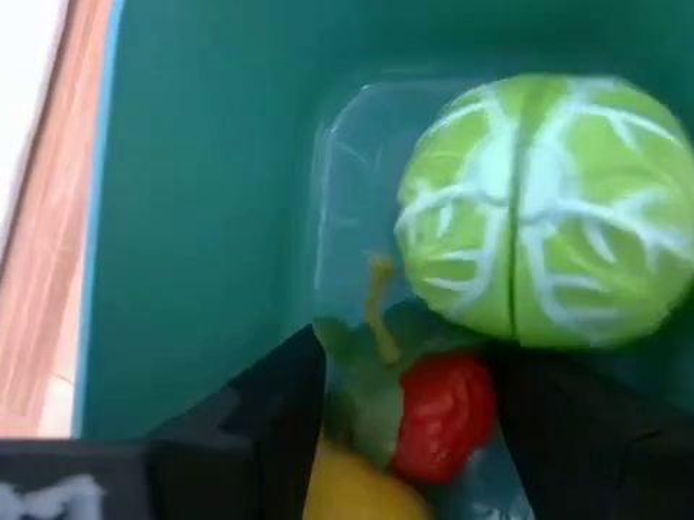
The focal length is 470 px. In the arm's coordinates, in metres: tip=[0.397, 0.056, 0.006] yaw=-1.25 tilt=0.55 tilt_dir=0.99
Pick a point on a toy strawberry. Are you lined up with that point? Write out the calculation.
Toy strawberry: at (411, 399)
Going straight down, the gripper lands at: (405, 341)
Error right in the image ≈ 0.007 m
Error up in the image ≈ -0.009 m
Image right, in the arm's axes = (cos(yaw), sin(yaw)) = (cos(-1.25), sin(-1.25)) = (0.315, -0.949)
Image up, in the arm's axes = (-sin(yaw), cos(yaw)) = (0.949, 0.315)
Move = error right × image right + error up × image up = 0.007 × (0.315, -0.949) + (-0.009) × (0.949, 0.315) = (-0.006, -0.009) m
Goal = tip + move = (0.397, 0.056) + (-0.006, -0.009) = (0.391, 0.047) m
Distance to move = √((-0.006)² + (-0.009)²) = 0.011 m
Lined up (within 0.02 m)? 0.011 < 0.02, so yes
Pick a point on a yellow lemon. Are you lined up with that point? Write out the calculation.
Yellow lemon: at (353, 493)
Going straight down, the gripper lands at: (405, 341)
Error right in the image ≈ -0.002 m
Error up in the image ≈ -0.024 m
Image right, in the arm's axes = (cos(yaw), sin(yaw)) = (cos(-1.25), sin(-1.25)) = (0.315, -0.949)
Image up, in the arm's axes = (-sin(yaw), cos(yaw)) = (0.949, 0.315)
Move = error right × image right + error up × image up = -0.002 × (0.315, -0.949) + (-0.024) × (0.949, 0.315) = (-0.023, -0.006) m
Goal = tip + move = (0.397, 0.056) + (-0.023, -0.006) = (0.374, 0.050) m
Distance to move = √((-0.023)² + (-0.006)²) = 0.024 m
Lined up (within 0.02 m)? 0.024 ≥ 0.02, so no
